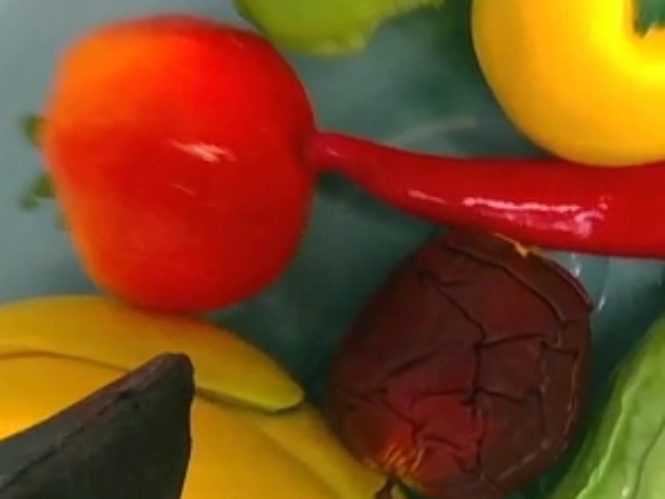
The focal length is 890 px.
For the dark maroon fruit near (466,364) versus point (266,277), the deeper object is point (266,277).
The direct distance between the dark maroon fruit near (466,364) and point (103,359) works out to 9.0 cm.
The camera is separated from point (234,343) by 24.5 cm.
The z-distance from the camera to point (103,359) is 22.7 cm.
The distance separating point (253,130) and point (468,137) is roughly 6.7 cm.
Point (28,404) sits 21.8 cm from the camera.
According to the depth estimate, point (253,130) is 21.6 cm from the camera.
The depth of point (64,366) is 22.4 cm.
